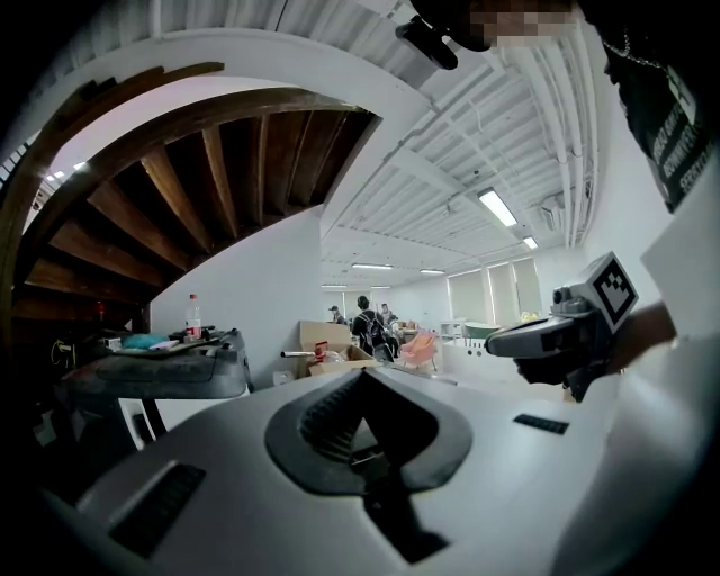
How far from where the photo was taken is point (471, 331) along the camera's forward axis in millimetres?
5041

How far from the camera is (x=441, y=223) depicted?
9.121 feet

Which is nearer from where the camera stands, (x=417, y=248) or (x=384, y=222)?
(x=384, y=222)

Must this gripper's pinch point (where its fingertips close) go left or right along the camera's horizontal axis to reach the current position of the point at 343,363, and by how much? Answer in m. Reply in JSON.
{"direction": "left", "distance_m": 0.128}

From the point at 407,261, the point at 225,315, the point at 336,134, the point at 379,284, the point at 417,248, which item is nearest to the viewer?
the point at 336,134

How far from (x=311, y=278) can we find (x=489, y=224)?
3.376 meters

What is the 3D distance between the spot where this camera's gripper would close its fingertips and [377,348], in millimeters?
2464

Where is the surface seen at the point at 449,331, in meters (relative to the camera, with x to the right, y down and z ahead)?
(3.232, 1.642, 5.621)

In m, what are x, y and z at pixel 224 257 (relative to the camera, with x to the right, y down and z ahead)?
(-1.292, -0.278, 1.338)

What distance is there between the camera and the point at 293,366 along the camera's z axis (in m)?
1.583

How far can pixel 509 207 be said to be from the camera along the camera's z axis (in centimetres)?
206.2

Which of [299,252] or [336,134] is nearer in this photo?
[336,134]

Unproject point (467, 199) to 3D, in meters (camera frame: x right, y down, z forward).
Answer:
(1.291, -1.049, 1.710)

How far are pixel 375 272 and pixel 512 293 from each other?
4.715m

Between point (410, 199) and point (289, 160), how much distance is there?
1.650 m

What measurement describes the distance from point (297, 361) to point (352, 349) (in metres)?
0.582

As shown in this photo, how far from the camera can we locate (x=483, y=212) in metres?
1.977

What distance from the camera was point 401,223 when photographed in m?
2.772

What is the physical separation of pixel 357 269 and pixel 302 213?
10.937 ft

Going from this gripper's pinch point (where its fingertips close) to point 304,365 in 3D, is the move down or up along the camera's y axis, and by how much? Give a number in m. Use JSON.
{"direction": "down", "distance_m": 0.540}

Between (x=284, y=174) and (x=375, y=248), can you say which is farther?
(x=375, y=248)

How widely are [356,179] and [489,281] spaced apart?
5866 mm

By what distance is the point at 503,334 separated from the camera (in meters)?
0.154

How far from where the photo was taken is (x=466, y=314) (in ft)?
18.291

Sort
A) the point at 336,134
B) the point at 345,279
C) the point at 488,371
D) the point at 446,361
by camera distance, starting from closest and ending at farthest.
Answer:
the point at 336,134 < the point at 488,371 < the point at 446,361 < the point at 345,279

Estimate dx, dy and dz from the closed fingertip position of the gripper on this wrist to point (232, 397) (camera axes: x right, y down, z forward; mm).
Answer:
(-388, 278, 265)

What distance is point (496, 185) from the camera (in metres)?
1.599
